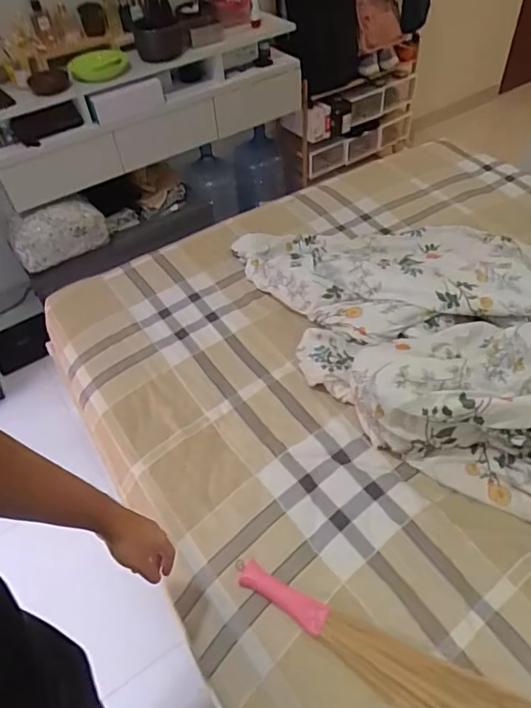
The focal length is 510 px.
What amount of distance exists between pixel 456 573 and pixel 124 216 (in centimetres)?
164.0

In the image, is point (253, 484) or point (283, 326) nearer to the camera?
point (253, 484)

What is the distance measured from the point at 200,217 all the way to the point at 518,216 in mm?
1173

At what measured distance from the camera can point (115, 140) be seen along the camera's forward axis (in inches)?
66.32

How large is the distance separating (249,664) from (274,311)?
30.97 inches

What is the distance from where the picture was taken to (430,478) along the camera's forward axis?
99.3 cm

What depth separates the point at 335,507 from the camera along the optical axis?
3.163 feet

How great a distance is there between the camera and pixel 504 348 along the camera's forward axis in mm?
969

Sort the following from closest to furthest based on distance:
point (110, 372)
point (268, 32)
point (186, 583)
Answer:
1. point (186, 583)
2. point (110, 372)
3. point (268, 32)

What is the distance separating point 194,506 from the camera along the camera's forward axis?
3.205ft

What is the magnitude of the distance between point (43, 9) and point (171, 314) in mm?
1106

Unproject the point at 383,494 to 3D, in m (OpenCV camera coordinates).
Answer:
(0.226, 0.268, 0.969)

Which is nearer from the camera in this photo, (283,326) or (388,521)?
(388,521)

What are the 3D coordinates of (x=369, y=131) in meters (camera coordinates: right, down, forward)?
(0.473, -1.013, 2.307)

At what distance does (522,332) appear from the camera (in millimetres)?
981

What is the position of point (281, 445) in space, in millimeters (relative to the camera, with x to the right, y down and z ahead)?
(34, 190, 1054)

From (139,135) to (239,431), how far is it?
1133mm

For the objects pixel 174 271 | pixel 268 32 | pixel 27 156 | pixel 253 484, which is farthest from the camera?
pixel 268 32

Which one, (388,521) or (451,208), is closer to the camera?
(388,521)

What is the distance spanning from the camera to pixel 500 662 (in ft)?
2.550

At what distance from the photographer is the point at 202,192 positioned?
2273 millimetres

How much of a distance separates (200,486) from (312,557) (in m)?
0.253

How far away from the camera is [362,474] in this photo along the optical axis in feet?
3.289
